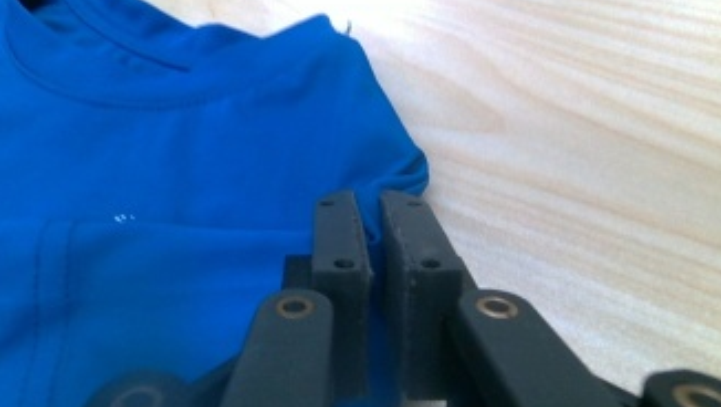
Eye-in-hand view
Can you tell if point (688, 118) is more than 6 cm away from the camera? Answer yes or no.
yes
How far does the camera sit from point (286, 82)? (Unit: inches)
~5.2 in
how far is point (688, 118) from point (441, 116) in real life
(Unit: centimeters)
~6.5 cm
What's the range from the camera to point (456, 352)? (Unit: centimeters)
~7.4 cm
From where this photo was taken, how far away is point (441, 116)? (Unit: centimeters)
~14.0 cm
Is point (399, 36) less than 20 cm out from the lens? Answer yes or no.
yes
